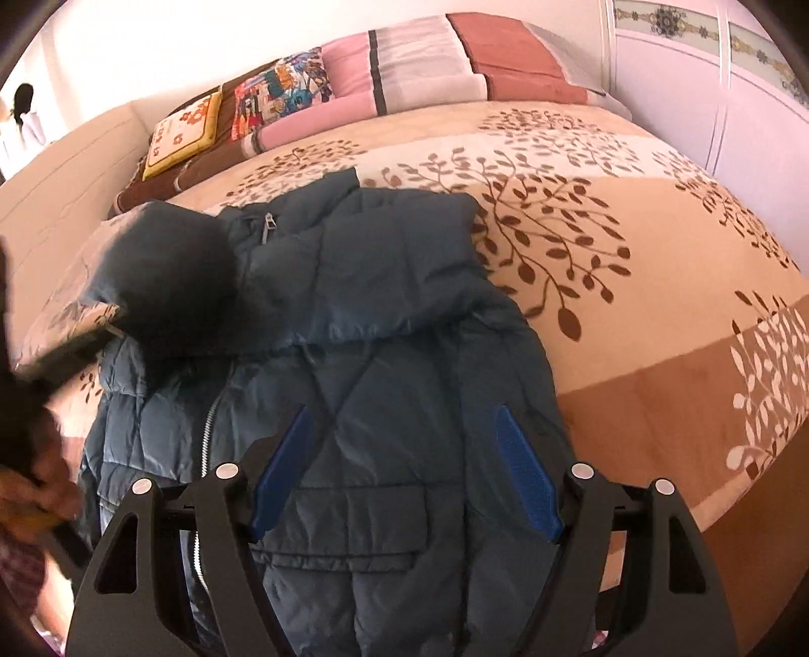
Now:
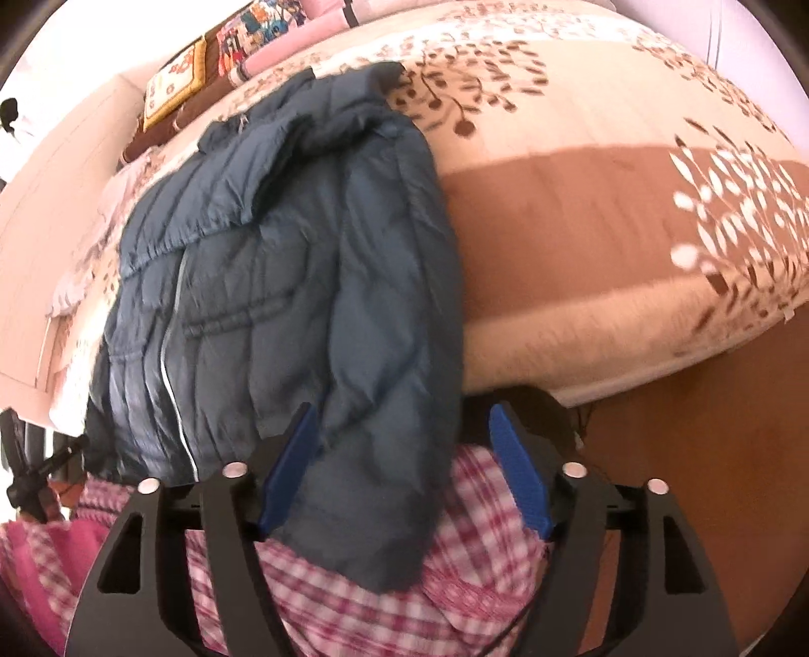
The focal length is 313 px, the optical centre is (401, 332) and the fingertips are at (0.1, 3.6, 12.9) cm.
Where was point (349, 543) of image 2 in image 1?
out of view
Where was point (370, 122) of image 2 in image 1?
[474, 304]
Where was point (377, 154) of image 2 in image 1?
[488, 358]
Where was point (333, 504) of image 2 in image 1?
out of view
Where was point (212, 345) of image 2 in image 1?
[287, 581]
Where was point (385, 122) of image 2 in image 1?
[491, 308]
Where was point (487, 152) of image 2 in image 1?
[599, 366]
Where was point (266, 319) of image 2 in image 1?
[373, 572]
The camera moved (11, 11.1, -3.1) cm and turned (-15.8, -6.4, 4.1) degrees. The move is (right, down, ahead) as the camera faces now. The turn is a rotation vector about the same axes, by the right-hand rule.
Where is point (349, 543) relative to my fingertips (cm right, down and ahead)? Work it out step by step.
Same point in image 1: out of view, so can't triangulate
Estimated depth ≈ 13.9 cm
Right of the camera ≈ -2.8 cm
Down from the camera ≈ 11.4 cm
Offset = (right, down, depth) - fingertips = (-2.8, 11.4, 13.9) - (0.1, 3.6, 12.9) = (-2.9, 7.8, 1.0) cm
Is that point where the fingertips would close? no
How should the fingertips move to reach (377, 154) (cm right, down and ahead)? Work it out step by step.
Same point in image 1: (488, 358)
Lens distortion: large, but it has little effect on this depth
Corrected for the turn = (488, 358) rotated by (15.8, 6.4, -4.1) degrees = (528, 262)
Shift in x = 528 - 377 = 151 px
Pixels from centre = 528 - 401 = 127 px
Depth = (focal length * move right - pixels from centre * move ahead) / shift = (313 * 11 - 127 * (-3.1)) / 151 = (3443 - (-393.7)) / 151 = 3836.7 / 151 = 25.4 cm
Right of the camera ≈ -2.2 cm
Down from the camera ≈ -16.3 cm
Offset = (right, down, depth) - fingertips = (-2.2, -16.3, 25.4) - (0.1, 3.6, 12.9) = (-2.3, -19.9, 12.5) cm
Is that point where the fingertips would close? no
